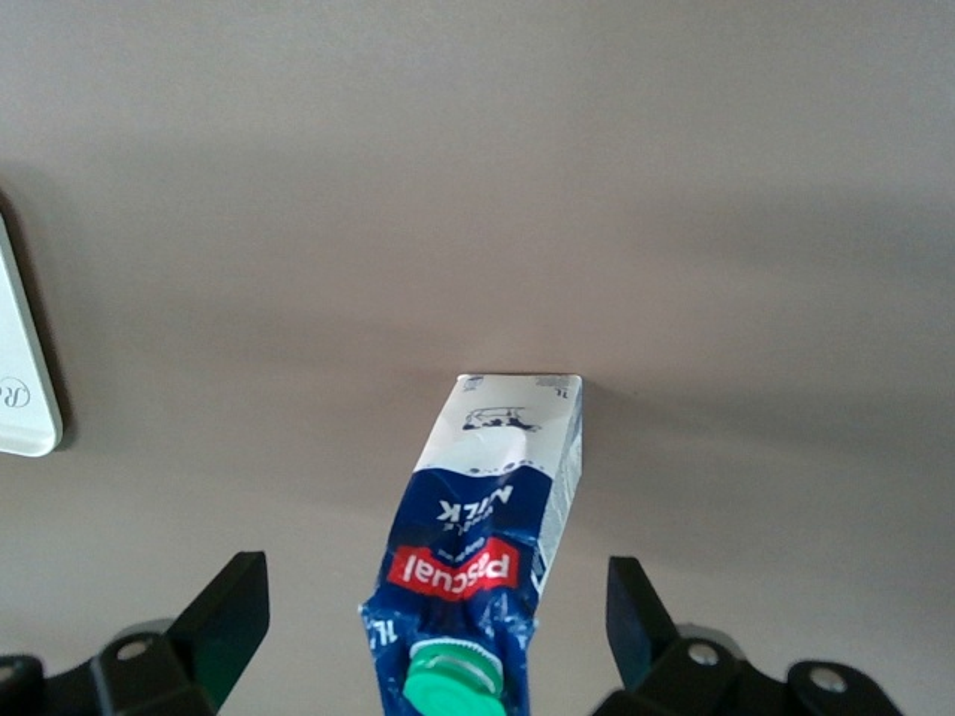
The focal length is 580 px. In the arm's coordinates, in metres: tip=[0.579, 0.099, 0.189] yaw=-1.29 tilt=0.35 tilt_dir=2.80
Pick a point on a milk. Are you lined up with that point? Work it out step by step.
Milk: pixel (485, 522)
Where the gripper would land: (527, 337)
Error right in the image ≈ 0.002 m
Error up in the image ≈ -0.022 m
Image right, in the arm's axes = (cos(yaw), sin(yaw)) = (cos(-1.29), sin(-1.29)) = (0.277, -0.961)
Image up, in the arm's axes = (-sin(yaw), cos(yaw)) = (0.961, 0.277)
Move = error right · image right + error up · image up = 0.002 · (0.277, -0.961) + (-0.022) · (0.961, 0.277) = (-0.021, -0.008) m
New position = tip + move = (0.579, 0.099) + (-0.021, -0.008) = (0.558, 0.091) m
Length of the move = √((-0.021)² + (-0.008)²) = 0.022 m
Lined up (within 0.02 m)? 0.022 ≥ 0.02, so no
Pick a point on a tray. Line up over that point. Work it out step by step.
Tray: pixel (21, 373)
Where the gripper would land: (527, 337)
Error right in the image ≈ -0.385 m
Error up in the image ≈ -0.055 m
Image right, in the arm's axes = (cos(yaw), sin(yaw)) = (cos(-1.29), sin(-1.29)) = (0.277, -0.961)
Image up, in the arm's axes = (-sin(yaw), cos(yaw)) = (0.961, 0.277)
Move = error right · image right + error up · image up = -0.385 · (0.277, -0.961) + (-0.055) · (0.961, 0.277) = (-0.160, 0.355) m
New position = tip + move = (0.579, 0.099) + (-0.160, 0.355) = (0.419, 0.454) m
Length of the move = √((-0.160)² + 0.355²) = 0.389 m
Already lined up (within 0.02 m)? 0.389 ≥ 0.02, so no
